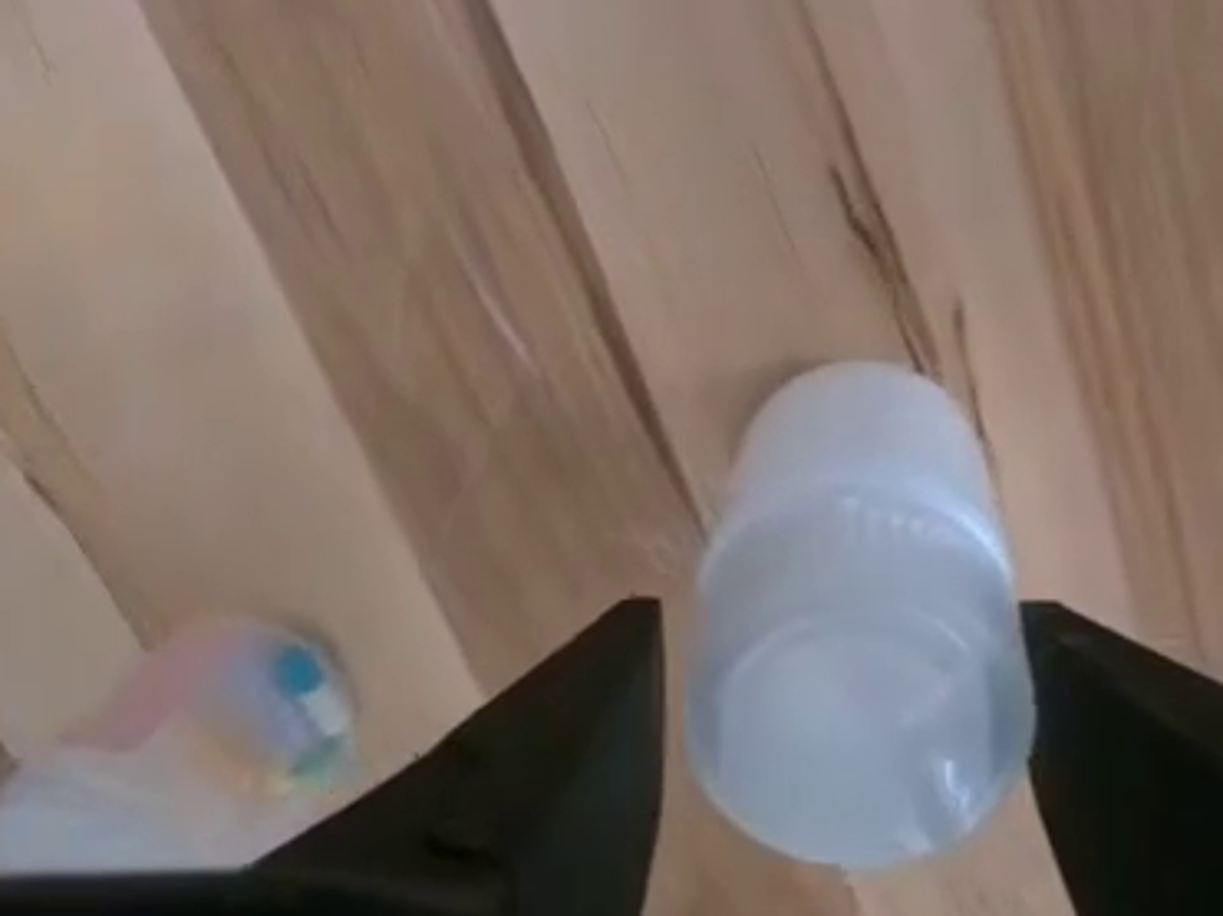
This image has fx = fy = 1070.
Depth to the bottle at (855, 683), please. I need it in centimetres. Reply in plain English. 9.2 cm or so.
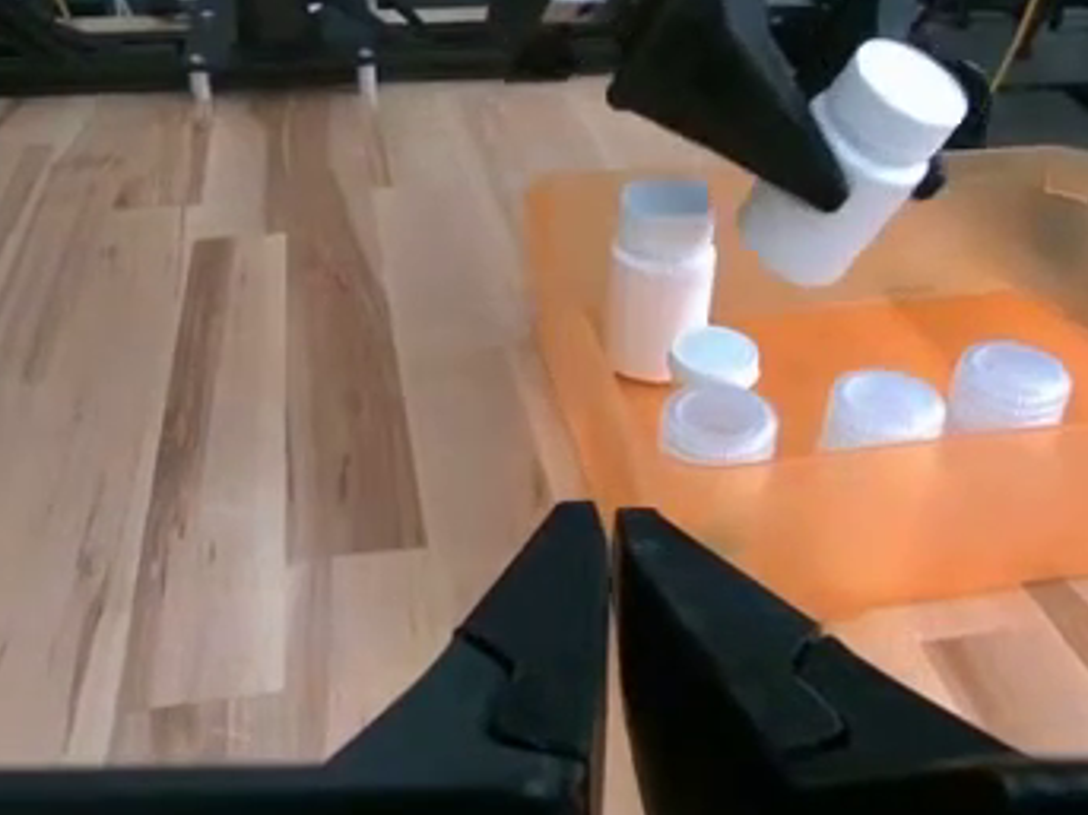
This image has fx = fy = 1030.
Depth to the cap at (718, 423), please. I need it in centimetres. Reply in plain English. 27.8 cm or so.
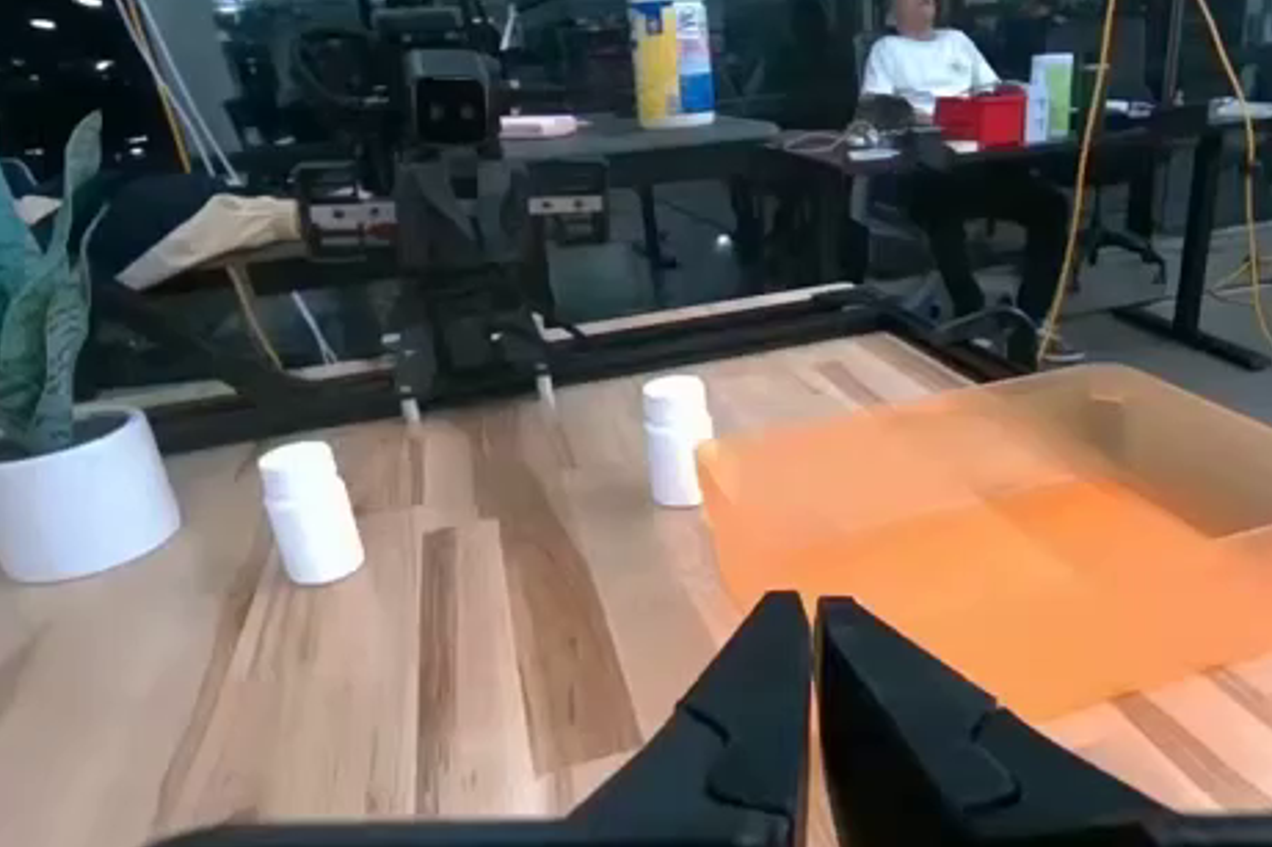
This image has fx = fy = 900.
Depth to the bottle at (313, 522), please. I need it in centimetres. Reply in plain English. 47.5 cm or so.
